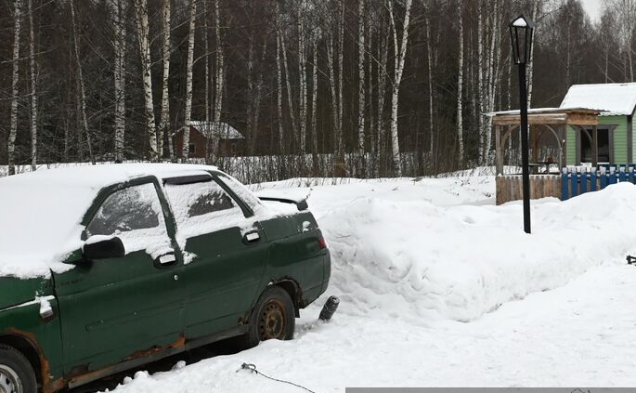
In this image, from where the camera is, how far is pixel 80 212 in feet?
18.7

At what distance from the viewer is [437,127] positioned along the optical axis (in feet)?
103

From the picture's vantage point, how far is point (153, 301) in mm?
5808

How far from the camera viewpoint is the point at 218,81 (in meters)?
25.2

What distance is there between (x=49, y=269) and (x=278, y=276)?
2.29 metres

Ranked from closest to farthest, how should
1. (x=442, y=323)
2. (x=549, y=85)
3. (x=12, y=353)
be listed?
(x=12, y=353), (x=442, y=323), (x=549, y=85)

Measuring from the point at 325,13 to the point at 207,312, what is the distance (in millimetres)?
24326

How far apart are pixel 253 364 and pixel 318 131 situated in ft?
87.2

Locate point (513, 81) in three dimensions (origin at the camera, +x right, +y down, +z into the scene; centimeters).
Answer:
(1130, -664, 4500)

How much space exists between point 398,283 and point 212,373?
291cm

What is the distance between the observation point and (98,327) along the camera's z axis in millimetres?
5428

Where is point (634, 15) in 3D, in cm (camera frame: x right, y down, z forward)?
(2008, -1148, 4922)

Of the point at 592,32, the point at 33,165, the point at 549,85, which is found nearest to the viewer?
the point at 33,165

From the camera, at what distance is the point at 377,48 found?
32.7 m

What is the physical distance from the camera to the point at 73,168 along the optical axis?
6.32 metres

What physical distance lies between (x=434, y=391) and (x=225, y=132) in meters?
26.9

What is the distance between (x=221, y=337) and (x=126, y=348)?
1014 millimetres

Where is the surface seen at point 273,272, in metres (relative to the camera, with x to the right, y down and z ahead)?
(-0.39, 0.67, 6.98)

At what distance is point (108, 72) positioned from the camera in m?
26.0

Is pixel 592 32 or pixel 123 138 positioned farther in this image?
pixel 592 32

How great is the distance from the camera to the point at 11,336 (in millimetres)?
4978

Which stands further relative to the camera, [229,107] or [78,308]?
[229,107]

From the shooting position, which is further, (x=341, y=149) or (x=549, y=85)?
(x=549, y=85)
